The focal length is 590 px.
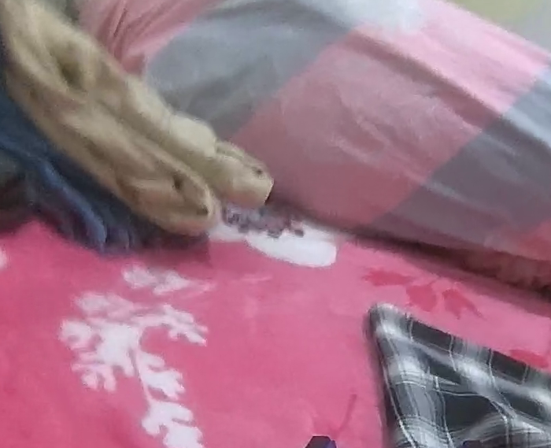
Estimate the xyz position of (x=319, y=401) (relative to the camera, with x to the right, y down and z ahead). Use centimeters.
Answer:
(2.1, 8.8, 28.3)

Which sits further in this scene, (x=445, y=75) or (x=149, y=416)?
(x=445, y=75)

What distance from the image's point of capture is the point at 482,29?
628mm

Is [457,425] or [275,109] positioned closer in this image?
[457,425]

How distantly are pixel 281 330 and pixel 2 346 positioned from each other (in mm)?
177

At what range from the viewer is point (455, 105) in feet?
1.905

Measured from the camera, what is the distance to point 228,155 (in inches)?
15.52

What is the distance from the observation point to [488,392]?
1.154 ft

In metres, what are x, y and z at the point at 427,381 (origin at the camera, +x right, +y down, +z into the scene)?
(0.084, 0.087, 0.313)

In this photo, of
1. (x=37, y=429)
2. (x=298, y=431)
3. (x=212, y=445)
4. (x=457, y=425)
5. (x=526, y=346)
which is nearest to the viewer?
(x=37, y=429)

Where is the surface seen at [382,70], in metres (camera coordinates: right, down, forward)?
(0.104, -0.159, 0.587)

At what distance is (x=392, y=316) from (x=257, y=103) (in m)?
0.289

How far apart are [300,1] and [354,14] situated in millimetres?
60

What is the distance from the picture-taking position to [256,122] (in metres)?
0.599

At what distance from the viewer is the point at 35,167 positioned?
0.339 m

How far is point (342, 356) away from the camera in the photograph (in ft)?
1.136

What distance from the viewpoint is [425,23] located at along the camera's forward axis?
24.10 inches

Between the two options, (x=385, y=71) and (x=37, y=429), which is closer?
(x=37, y=429)

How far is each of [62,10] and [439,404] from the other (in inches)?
28.55

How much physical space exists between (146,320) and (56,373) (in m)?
0.077

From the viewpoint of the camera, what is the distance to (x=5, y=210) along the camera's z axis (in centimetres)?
31.1

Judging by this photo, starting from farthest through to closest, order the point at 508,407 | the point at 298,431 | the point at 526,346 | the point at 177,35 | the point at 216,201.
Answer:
the point at 177,35
the point at 526,346
the point at 216,201
the point at 508,407
the point at 298,431

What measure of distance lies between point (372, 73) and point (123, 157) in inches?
12.53
